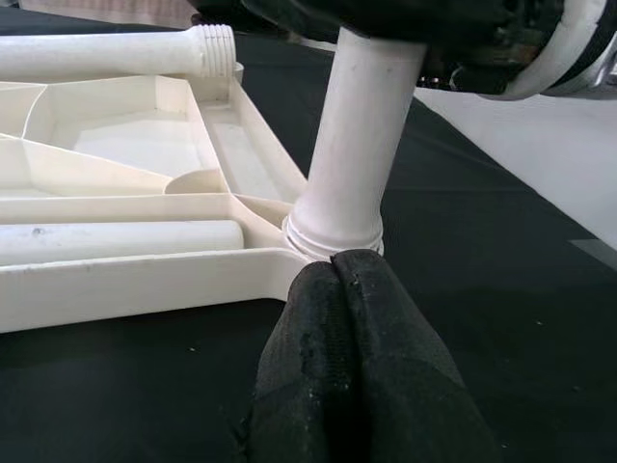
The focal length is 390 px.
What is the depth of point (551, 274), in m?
0.293
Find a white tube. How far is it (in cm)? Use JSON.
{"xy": [335, 217], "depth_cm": 18.4}
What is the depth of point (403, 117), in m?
0.164
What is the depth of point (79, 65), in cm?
31.9
